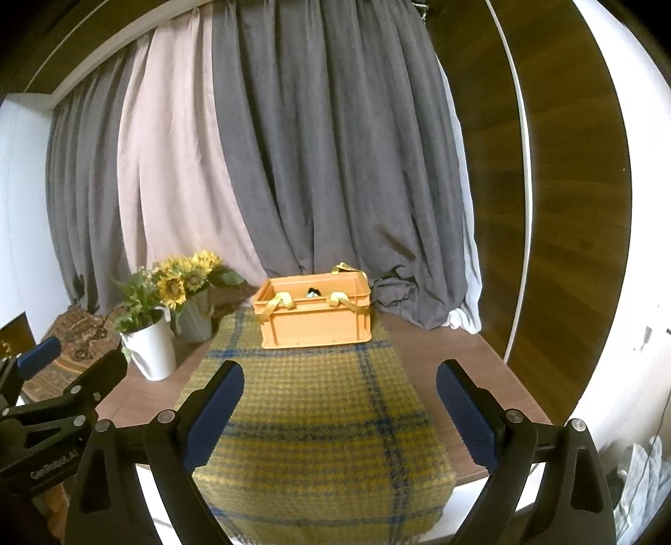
The distance from the camera to the orange crate at (318,319) is 63.9 centimeters.
The camera sees pixel (292,445) at a depth of 37.4 centimeters.
Comparing pixel (484,416) and pixel (380,93), the more distant object is pixel (380,93).
